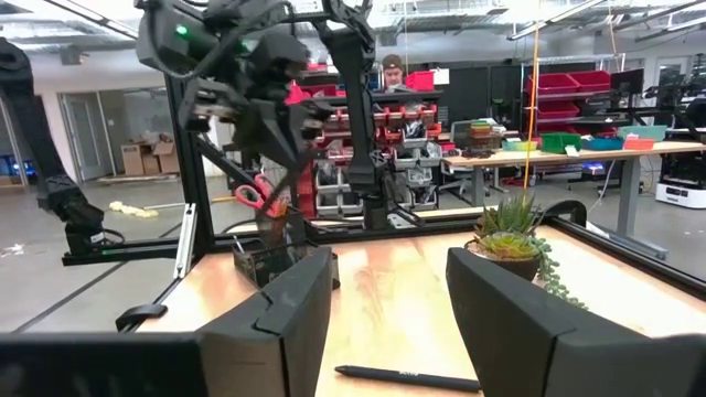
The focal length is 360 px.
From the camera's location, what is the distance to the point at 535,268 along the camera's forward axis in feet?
1.538

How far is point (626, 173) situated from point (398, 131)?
1.822 metres

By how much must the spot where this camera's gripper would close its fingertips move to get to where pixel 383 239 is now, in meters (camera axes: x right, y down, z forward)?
(0.048, 0.063, 0.630)

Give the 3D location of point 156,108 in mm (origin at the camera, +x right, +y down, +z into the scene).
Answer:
(-2848, -1315, 5082)

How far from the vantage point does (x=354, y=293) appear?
52.5 centimetres

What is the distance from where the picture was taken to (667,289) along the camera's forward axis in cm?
47.8

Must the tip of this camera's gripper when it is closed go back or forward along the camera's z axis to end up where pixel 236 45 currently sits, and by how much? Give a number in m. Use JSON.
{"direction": "forward", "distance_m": 0.287}

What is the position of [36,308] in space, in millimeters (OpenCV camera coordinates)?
(-2049, 695, 2280)

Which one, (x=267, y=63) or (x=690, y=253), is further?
(x=690, y=253)

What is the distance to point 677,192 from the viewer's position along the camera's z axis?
3486 mm

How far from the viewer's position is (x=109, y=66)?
4910 millimetres

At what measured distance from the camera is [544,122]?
15.273 ft

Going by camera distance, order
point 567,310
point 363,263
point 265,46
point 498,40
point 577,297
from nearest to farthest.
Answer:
point 567,310
point 265,46
point 577,297
point 363,263
point 498,40

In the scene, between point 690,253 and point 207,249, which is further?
point 690,253

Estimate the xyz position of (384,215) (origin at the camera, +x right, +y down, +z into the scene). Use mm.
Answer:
(62, 32, 747)

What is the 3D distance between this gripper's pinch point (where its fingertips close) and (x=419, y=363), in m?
0.306

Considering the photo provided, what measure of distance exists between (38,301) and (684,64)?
7.438m

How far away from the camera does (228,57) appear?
39.7cm

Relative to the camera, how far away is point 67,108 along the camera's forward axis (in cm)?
495.0

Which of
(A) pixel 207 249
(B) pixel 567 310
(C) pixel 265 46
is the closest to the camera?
(B) pixel 567 310

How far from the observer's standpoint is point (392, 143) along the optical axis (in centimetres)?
229.7

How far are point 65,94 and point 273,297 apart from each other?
6469mm

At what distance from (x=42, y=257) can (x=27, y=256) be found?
198 mm

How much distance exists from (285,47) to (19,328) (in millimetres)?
2649

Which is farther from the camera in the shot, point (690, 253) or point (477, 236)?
point (690, 253)

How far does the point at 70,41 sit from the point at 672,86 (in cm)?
706.6

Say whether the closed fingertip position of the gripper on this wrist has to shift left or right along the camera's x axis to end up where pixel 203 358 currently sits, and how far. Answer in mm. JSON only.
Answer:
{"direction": "left", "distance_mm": 26}
